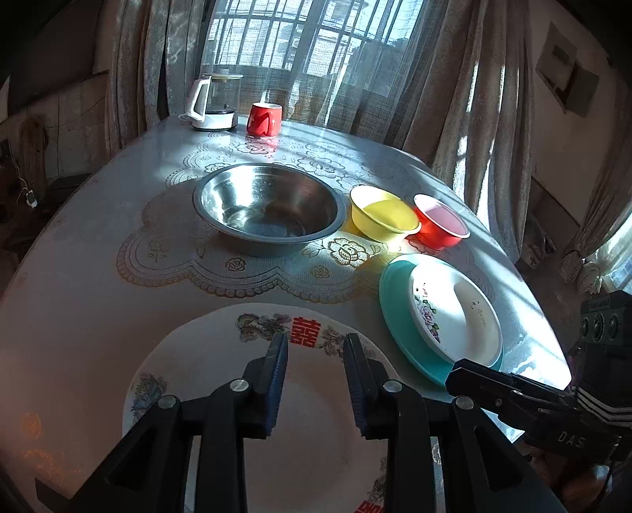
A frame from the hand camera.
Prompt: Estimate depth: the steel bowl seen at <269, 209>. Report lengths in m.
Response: 0.329 m.

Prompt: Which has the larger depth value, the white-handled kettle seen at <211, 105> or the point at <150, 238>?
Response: The white-handled kettle seen at <211, 105>.

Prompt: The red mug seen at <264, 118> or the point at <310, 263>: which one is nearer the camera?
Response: The point at <310, 263>.

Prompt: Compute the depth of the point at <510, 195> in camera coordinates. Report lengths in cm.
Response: 99.0 cm.

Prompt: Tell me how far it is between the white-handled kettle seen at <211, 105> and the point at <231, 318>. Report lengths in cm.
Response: 61.4 cm.

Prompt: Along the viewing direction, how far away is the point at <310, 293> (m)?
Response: 0.249 m.

